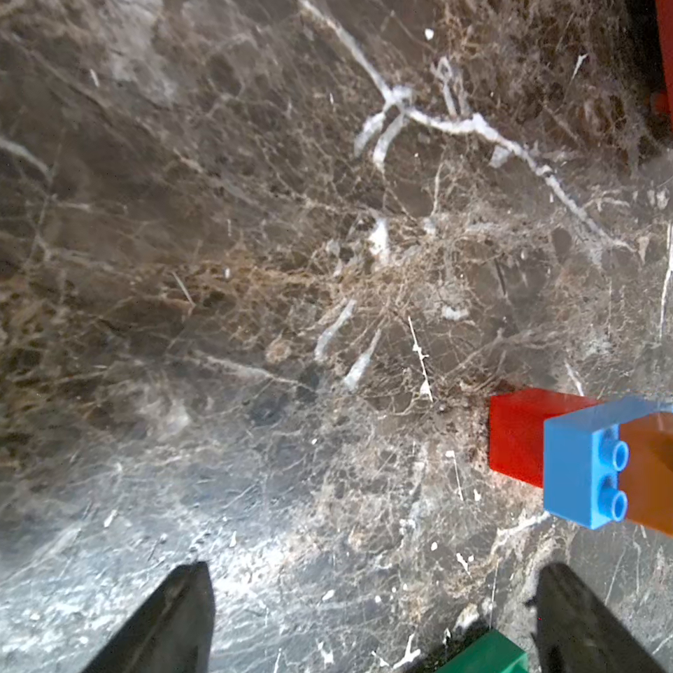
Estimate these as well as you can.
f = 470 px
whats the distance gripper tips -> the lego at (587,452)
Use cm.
~9.8 cm
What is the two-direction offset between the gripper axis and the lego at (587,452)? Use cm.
7.4 cm to the right, then 2.0 cm down
